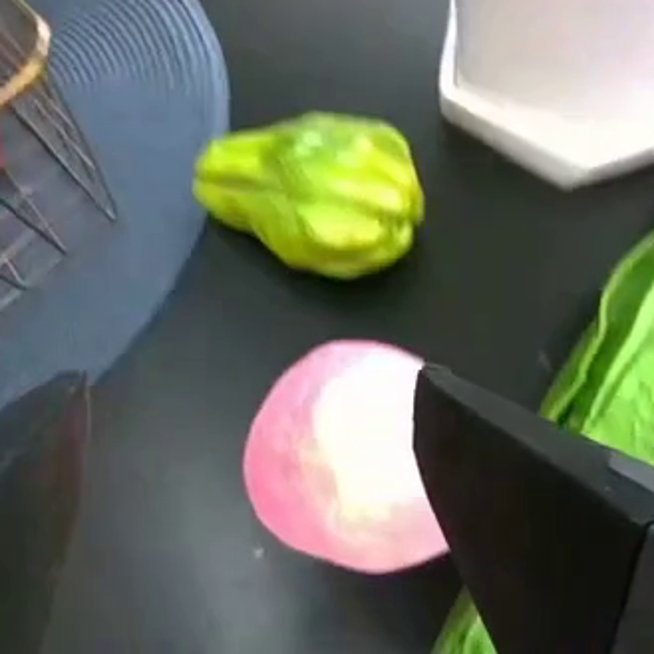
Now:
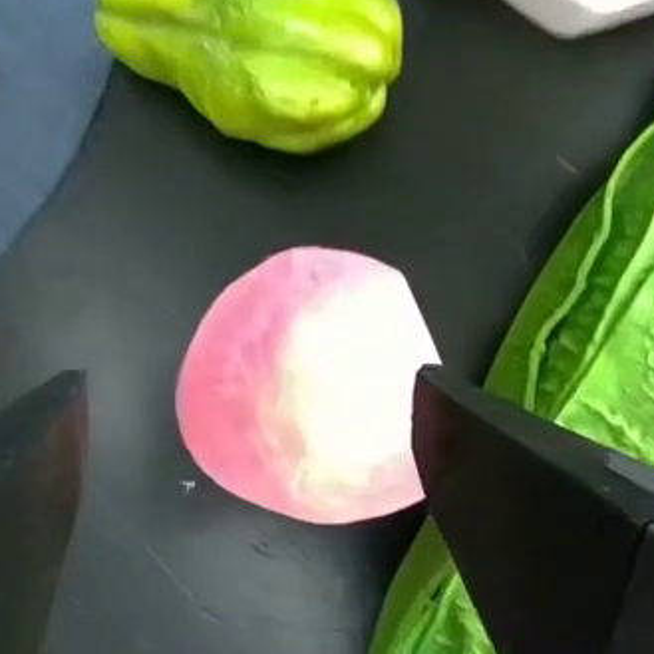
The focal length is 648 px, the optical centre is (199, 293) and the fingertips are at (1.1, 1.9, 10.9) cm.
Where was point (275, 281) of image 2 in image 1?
[318, 363]
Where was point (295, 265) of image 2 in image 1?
[334, 351]
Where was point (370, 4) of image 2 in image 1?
[388, 164]
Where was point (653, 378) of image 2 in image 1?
[638, 445]
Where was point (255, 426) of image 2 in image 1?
[299, 475]
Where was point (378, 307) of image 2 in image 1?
[396, 378]
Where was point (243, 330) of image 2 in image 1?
[291, 401]
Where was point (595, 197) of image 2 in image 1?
[598, 307]
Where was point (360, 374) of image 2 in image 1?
[380, 429]
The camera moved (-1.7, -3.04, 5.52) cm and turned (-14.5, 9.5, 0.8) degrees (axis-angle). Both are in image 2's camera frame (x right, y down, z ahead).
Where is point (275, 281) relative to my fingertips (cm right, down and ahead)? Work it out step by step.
Same point in image 1: (318, 363)
Lens distortion: small
With the camera's turn undone = (318, 363) rotated by (14.5, -9.5, -0.8) degrees = (209, 197)
Shift in y = 197 - 281 = -84 px
Pixels from centre = 197 - 293 = -96 px
Depth = (focal length · move down - pixels from centre · move ahead) / shift = (648 · (-3.04) - (-96) · 5.52) / (-84) = (-1969.92 - (-529.92)) / (-84) = -1440 / (-84) = 17.1 cm
Right of the camera = (x - centre x) · depth / focal length = (275 - 199) · 17.1 / 648 = 2.0 cm
Down from the camera = (y - centre y) · depth / focal length = (281 - 293) · 17.1 / 648 = -0.3 cm
Offset = (right, down, depth) - fingertips = (2.0, -0.3, 17.1) - (1.1, 1.9, 10.9) = (0.9, -2.2, 6.2) cm
Would the fingertips close on that exact spot? no
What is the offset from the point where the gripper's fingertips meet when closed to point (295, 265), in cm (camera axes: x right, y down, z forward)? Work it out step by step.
Same point in image 1: (334, 351)
Lens distortion: small
With the camera's turn undone = (334, 351) rotated by (14.5, -9.5, -0.8) degrees = (225, 185)
Shift in y = 185 - 265 = -80 px
Pixels from centre = 185 - 293 = -108 px
Depth = (focal length · move down - pixels from centre · move ahead) / shift = (648 · (-3.04) - (-108) · 5.52) / (-80) = (-1969.92 - (-596.16)) / (-80) = -1373.76 / (-80) = 17.2 cm
Right of the camera = (x - centre x) · depth / focal length = (295 - 199) · 17.2 / 648 = 2.5 cm
Down from the camera = (y - centre y) · depth / focal length = (265 - 293) · 17.2 / 648 = -0.7 cm
Offset = (right, down, depth) - fingertips = (2.5, -0.7, 17.2) - (1.1, 1.9, 10.9) = (1.4, -2.6, 6.3) cm
Would the fingertips close on that exact spot? no
